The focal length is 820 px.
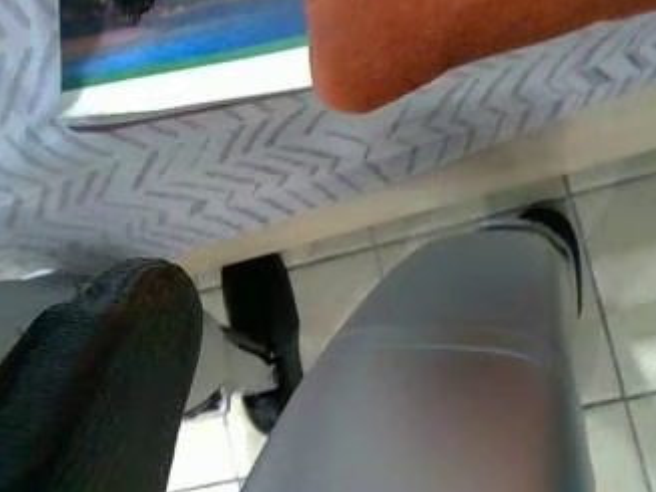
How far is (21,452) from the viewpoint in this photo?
65 millimetres

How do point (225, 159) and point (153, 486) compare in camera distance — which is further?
point (225, 159)

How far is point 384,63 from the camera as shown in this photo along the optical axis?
22.4 centimetres

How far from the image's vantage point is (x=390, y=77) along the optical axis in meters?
0.228

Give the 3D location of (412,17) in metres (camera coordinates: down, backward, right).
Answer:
(-0.061, -0.213, 0.023)

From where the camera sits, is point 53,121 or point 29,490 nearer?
point 29,490

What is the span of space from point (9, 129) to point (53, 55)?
0.042 meters

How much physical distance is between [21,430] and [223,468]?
0.746 meters

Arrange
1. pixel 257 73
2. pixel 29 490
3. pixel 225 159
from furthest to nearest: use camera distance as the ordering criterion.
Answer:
pixel 225 159, pixel 257 73, pixel 29 490

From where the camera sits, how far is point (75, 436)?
68mm

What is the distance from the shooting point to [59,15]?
1.090ft

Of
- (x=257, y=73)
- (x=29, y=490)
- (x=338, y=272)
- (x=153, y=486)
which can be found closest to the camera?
(x=29, y=490)

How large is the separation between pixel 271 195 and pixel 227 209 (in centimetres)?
3.3

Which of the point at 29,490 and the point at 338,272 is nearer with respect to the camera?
the point at 29,490

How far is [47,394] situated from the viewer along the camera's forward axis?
0.071 m

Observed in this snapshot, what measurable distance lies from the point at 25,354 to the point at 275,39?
0.243 meters

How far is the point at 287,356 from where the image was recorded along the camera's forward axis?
0.732 metres

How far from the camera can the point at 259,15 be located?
0.305 meters

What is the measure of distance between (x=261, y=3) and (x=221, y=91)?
3.6 centimetres

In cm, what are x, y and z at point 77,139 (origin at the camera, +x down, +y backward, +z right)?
(-4.7, -36.1, -10.9)

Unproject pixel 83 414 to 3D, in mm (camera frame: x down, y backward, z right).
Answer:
(14, -70, -21)

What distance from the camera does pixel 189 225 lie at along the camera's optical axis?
1.619 feet

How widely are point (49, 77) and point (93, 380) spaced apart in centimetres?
28.9
